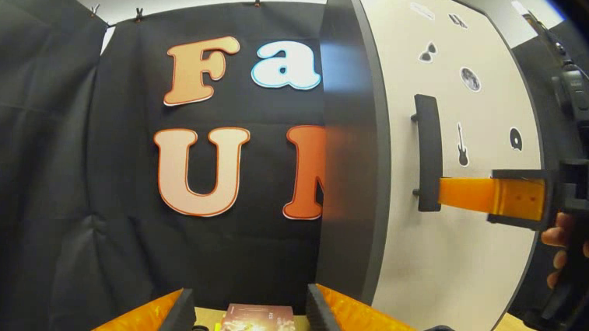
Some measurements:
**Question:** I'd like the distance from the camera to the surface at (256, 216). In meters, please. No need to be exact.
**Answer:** 0.71 m

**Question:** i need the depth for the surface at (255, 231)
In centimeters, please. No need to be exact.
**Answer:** 70 cm

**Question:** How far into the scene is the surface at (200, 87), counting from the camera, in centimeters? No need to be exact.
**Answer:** 75 cm

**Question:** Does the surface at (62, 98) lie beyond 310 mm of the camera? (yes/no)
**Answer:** yes

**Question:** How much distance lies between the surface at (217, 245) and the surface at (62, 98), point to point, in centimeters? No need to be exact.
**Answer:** 81 cm

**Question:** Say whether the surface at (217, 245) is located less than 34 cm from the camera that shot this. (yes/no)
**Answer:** no

